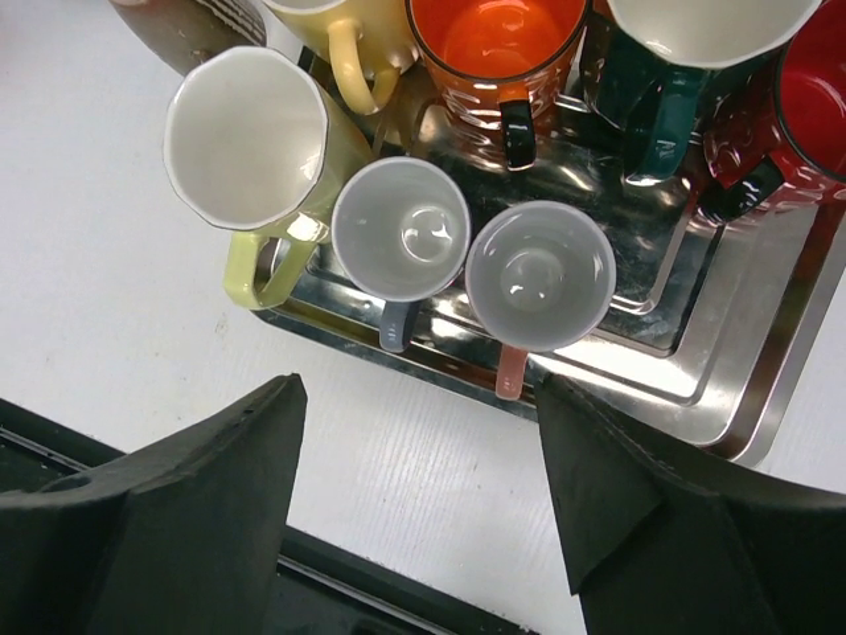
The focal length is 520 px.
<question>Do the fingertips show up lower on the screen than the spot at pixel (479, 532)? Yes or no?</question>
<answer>No.</answer>
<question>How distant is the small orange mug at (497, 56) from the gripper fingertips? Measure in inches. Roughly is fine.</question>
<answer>The gap is 10 inches.</answer>
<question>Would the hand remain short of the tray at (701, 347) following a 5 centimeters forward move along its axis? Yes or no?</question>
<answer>Yes</answer>
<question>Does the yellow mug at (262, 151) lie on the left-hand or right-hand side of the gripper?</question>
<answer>I'd say left.</answer>
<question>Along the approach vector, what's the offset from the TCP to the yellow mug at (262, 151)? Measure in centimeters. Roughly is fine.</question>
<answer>18 centimeters forward.</answer>
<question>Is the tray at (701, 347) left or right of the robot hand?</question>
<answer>Right, judging by the image.</answer>
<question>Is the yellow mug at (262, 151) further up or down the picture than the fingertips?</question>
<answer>In the picture, the yellow mug at (262, 151) appears further up.</answer>
